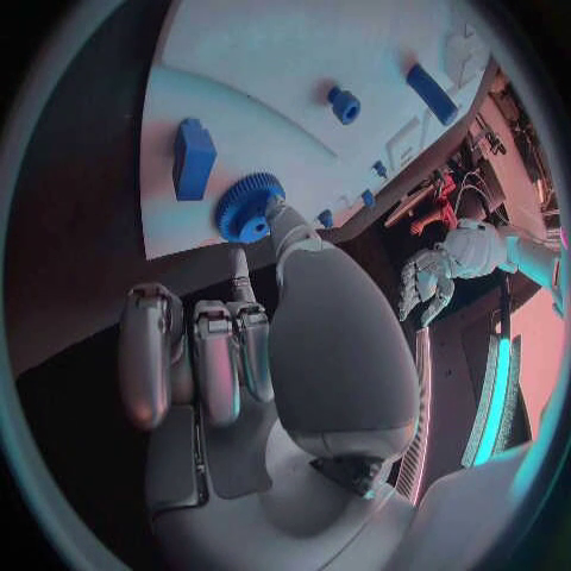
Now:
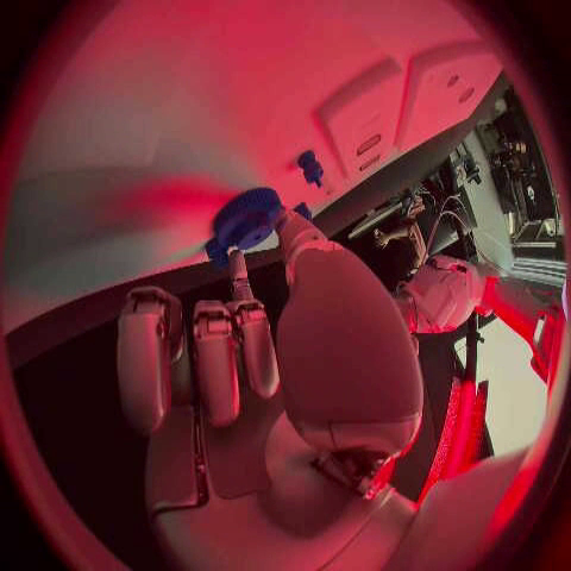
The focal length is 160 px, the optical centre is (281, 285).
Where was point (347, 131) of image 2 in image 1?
[396, 153]
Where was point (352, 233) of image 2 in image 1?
[388, 221]
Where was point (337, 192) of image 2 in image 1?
[385, 183]
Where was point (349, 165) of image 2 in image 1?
[395, 167]
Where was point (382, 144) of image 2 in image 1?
[411, 152]
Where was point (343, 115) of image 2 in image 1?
[395, 148]
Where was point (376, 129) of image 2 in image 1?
[408, 147]
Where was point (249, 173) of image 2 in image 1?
[355, 175]
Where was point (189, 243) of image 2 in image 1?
[315, 213]
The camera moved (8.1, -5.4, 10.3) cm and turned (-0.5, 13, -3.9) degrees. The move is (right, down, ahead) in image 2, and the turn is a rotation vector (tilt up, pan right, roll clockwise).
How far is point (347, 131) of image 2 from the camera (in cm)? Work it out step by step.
Match in image 1: (396, 153)
Lens distortion: too large to triangulate
Depth ≈ 7.7 cm
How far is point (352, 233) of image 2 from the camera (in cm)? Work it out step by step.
Match in image 1: (388, 221)
Lens distortion: too large to triangulate
Depth ≈ 148.1 cm
